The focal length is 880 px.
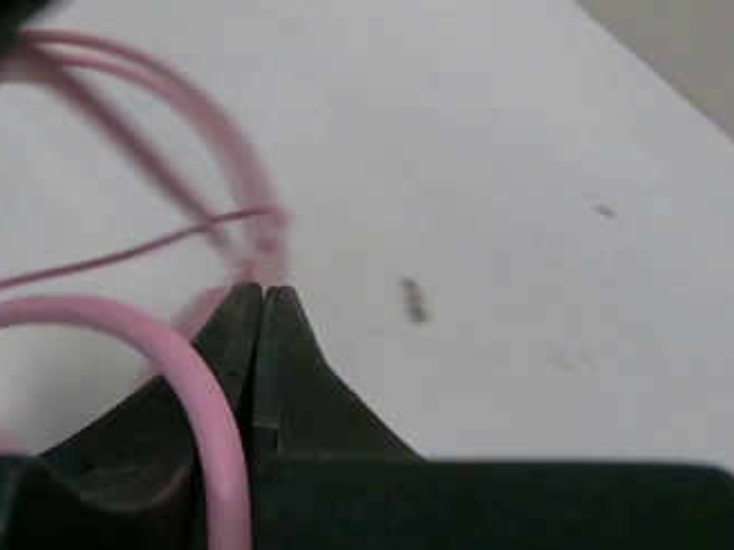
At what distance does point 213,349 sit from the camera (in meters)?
0.110

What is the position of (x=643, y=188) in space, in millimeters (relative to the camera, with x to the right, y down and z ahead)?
(198, -63, 645)

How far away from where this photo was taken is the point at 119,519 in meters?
0.042

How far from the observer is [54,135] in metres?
0.549

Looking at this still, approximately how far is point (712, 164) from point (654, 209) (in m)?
0.074

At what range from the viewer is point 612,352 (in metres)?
0.573

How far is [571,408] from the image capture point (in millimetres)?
548

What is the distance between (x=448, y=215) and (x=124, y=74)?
0.777 ft

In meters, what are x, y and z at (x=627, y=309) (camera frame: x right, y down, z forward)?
(0.169, 0.021, 0.591)

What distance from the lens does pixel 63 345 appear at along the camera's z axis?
489mm

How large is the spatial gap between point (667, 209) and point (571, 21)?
0.593 ft

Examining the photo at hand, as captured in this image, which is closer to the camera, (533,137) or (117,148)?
(117,148)

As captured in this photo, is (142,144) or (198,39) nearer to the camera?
(142,144)

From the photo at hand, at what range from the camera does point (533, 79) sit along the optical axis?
672 millimetres

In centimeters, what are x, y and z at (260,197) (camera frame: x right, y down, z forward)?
(-6.8, -4.9, 55.4)

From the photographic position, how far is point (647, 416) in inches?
21.96

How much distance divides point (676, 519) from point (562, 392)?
53.2cm

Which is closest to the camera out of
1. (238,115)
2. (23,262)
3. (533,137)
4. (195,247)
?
(23,262)

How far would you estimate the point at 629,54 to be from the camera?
71.0cm

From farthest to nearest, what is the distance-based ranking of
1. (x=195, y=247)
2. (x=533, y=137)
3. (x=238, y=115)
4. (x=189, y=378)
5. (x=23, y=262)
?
(x=533, y=137)
(x=238, y=115)
(x=195, y=247)
(x=23, y=262)
(x=189, y=378)

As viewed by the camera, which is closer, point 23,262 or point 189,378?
point 189,378

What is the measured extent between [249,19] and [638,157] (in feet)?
1.002

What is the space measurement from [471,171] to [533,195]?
0.047 m
